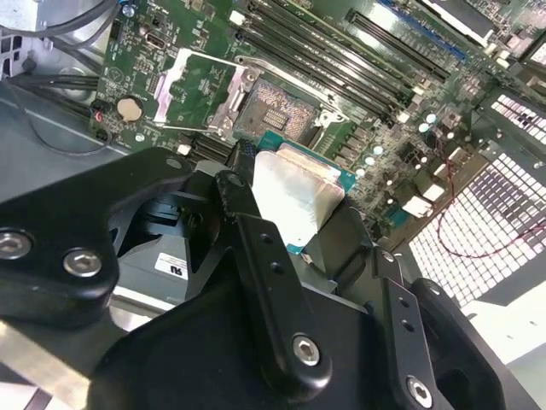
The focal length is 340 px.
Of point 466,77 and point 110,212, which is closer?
point 110,212

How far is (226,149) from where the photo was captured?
308 mm

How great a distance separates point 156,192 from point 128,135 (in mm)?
240

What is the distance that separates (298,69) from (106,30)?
0.155 m

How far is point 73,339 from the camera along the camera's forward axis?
57mm

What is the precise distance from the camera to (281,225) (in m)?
0.153

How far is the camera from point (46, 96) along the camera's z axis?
0.300m

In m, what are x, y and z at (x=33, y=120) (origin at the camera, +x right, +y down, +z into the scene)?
(-0.198, -0.069, 0.279)

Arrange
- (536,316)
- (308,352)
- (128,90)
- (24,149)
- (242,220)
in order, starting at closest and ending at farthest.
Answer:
(308,352) < (242,220) < (24,149) < (128,90) < (536,316)

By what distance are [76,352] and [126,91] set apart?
26.9cm

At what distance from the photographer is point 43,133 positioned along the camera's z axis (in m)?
0.274

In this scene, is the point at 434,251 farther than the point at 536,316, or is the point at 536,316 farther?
the point at 536,316

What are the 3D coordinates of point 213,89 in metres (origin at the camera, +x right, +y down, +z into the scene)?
(-0.047, -0.093, 0.277)

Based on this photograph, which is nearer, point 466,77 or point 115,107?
point 466,77

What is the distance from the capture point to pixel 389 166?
12.42 inches

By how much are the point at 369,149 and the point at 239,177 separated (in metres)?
0.217

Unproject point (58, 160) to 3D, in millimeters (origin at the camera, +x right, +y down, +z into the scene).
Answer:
(-166, -34, 262)

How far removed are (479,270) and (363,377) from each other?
214mm

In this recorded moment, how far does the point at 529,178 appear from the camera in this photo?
23.5 cm

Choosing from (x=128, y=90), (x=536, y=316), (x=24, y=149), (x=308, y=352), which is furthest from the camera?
(x=536, y=316)

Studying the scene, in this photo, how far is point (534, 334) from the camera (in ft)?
1.637

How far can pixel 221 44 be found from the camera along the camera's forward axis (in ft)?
0.846

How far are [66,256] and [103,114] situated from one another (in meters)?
0.271
